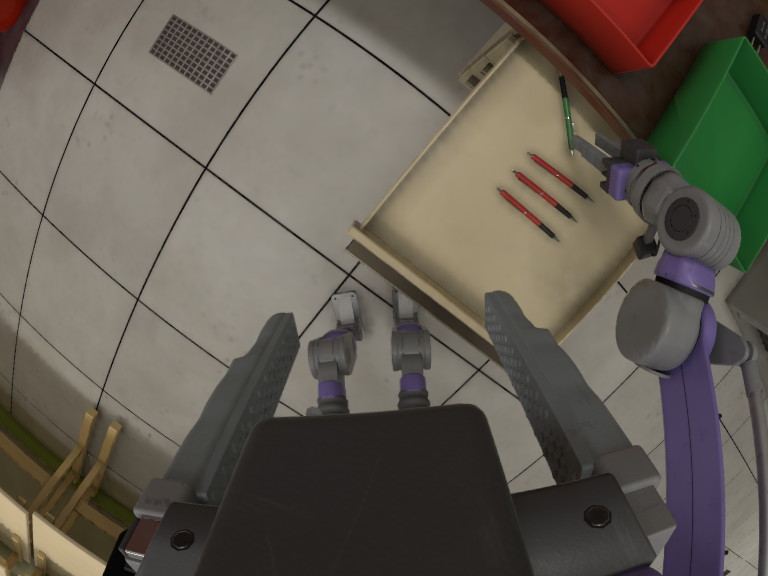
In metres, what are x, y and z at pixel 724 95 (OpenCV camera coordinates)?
(0.533, -0.301, 0.407)

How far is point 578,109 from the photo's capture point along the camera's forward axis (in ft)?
1.703

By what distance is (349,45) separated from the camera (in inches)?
40.97

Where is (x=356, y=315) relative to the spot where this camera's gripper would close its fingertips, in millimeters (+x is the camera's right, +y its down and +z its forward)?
(-95, 79, 1162)

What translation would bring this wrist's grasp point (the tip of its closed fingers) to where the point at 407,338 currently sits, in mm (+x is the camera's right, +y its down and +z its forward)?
(52, 104, 751)

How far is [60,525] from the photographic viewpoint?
3.752 ft

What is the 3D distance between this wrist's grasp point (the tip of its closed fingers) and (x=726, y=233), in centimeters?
32.2

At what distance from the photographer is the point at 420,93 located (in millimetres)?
1095

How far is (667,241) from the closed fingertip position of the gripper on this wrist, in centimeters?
29.5

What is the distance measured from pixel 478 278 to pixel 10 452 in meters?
2.188

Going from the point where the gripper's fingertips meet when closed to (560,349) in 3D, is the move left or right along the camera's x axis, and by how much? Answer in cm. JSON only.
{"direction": "right", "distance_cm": 5.2}

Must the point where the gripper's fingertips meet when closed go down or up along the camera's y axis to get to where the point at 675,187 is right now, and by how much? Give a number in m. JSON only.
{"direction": "up", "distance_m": 0.111}

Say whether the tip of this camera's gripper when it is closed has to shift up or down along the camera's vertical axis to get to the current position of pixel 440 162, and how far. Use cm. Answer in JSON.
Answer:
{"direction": "up", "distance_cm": 19.7}

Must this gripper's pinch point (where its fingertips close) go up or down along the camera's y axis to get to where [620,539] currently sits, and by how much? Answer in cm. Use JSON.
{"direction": "down", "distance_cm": 2.3}

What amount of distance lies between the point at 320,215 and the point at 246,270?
324 millimetres

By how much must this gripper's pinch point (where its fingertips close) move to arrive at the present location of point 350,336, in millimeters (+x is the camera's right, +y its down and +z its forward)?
(-90, 114, 867)

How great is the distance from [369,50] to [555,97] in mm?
746

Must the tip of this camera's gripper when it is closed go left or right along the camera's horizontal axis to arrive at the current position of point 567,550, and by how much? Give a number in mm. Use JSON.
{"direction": "right", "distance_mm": 24}

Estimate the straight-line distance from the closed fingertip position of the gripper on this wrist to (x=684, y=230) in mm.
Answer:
292

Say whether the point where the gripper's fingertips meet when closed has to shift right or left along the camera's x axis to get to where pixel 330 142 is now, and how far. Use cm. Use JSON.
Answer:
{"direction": "left", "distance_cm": 16.6}
